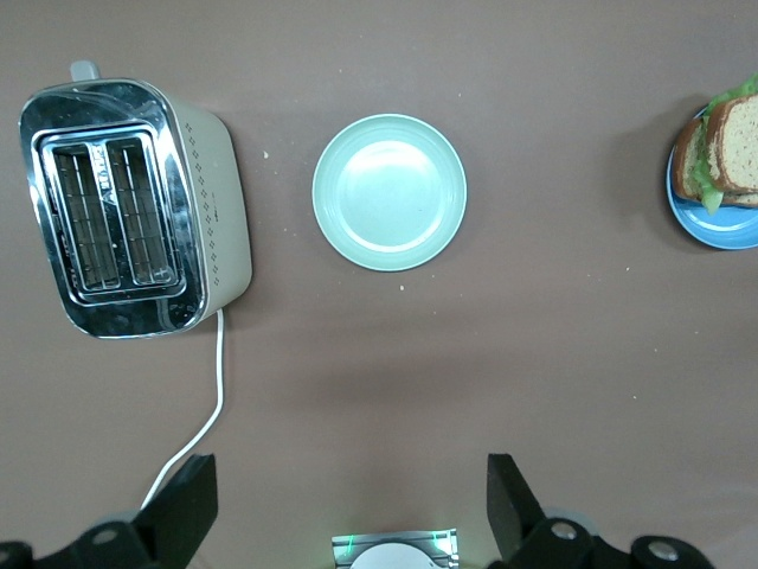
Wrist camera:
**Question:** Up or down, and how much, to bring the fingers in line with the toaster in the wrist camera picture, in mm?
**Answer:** 137 millimetres up

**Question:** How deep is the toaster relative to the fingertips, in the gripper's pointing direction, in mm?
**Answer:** 309 millimetres

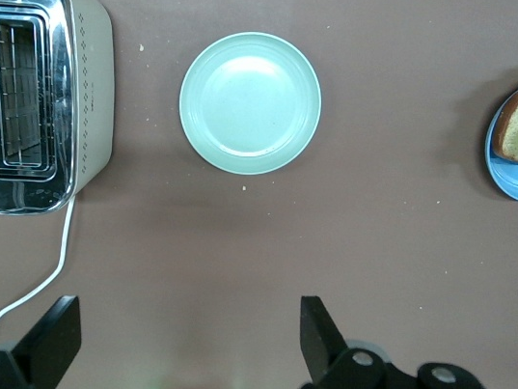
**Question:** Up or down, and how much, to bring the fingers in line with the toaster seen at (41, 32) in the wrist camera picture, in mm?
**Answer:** 166 millimetres up

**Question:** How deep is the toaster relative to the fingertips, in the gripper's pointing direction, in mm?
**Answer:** 192 millimetres

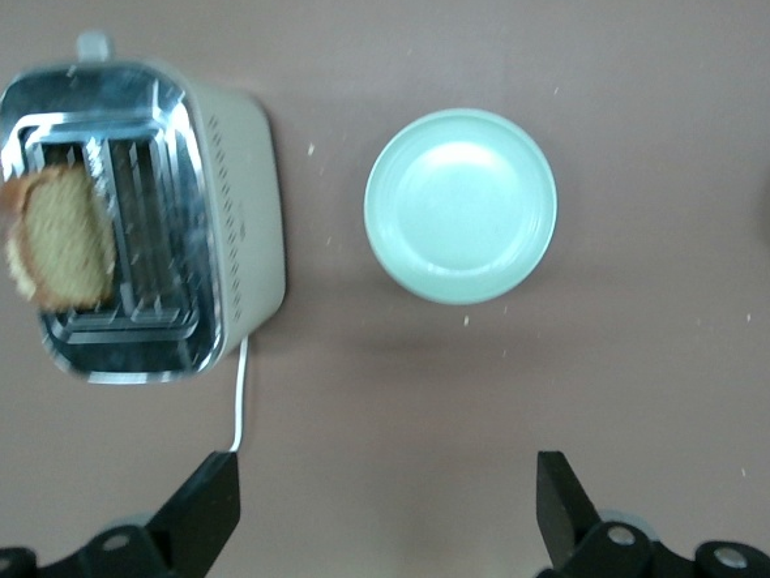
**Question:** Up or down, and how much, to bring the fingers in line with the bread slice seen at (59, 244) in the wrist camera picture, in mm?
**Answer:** 63 millimetres up

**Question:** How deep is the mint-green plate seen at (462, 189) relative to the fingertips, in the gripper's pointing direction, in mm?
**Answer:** 383 millimetres

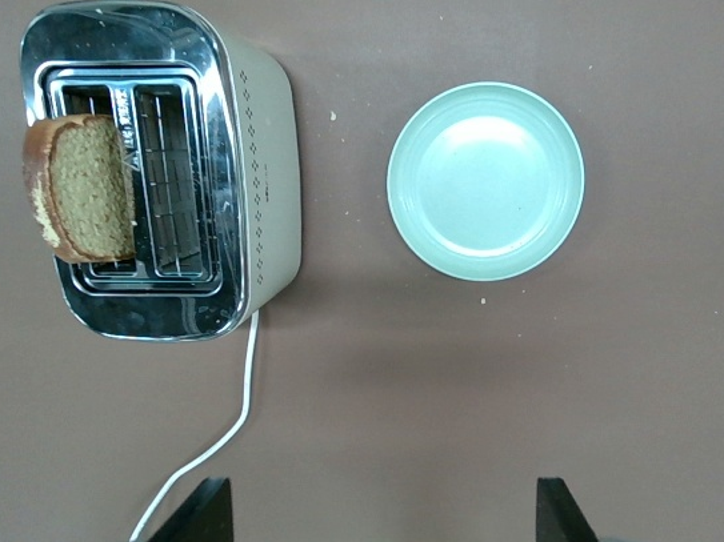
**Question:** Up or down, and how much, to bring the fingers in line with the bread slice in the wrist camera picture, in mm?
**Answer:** 122 millimetres up

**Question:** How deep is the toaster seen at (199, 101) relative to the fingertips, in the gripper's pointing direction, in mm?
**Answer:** 211 millimetres

